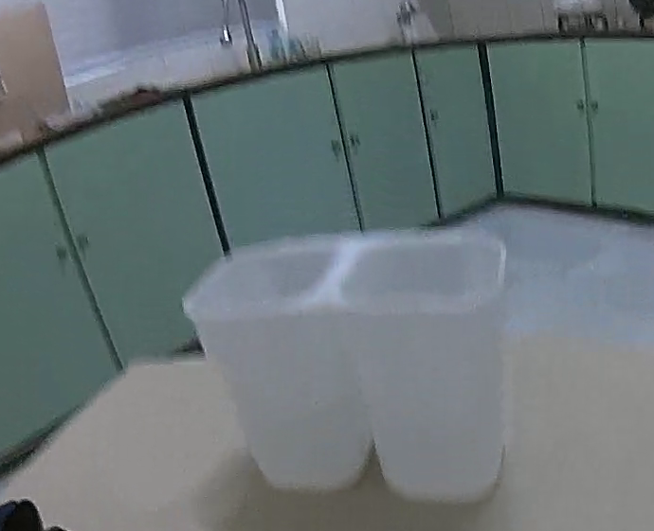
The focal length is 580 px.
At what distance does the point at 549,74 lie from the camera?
7.116 ft

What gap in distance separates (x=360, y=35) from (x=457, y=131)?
72.8cm

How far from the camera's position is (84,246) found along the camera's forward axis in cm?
145.3

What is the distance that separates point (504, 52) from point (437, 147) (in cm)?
54.8

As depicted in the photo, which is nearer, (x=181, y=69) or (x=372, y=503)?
(x=372, y=503)

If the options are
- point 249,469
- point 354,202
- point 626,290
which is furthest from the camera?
point 354,202

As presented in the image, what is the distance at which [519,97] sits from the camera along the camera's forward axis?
2.325 metres

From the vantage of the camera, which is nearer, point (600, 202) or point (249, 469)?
point (249, 469)

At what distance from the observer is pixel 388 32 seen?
2727mm

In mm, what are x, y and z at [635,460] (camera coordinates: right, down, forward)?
(169, 99, 272)

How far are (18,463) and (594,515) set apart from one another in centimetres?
154.1

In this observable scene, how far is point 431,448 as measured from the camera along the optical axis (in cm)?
26.6

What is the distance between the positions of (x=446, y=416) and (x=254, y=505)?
0.428 feet

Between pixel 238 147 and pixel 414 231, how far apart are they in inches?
32.20

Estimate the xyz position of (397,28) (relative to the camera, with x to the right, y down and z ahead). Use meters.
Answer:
(0.317, -1.217, 2.763)

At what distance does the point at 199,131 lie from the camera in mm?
1621

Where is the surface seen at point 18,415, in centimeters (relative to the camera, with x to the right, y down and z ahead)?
(-83.4, 34.5, 136.7)

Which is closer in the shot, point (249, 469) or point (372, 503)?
point (372, 503)

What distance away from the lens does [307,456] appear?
29.9 centimetres

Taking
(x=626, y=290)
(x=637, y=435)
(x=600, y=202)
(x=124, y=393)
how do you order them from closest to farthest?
(x=637, y=435) < (x=124, y=393) < (x=626, y=290) < (x=600, y=202)

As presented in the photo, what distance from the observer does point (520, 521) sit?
0.833 feet

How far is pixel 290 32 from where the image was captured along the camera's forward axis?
2400mm

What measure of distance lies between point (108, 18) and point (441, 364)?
2.116m
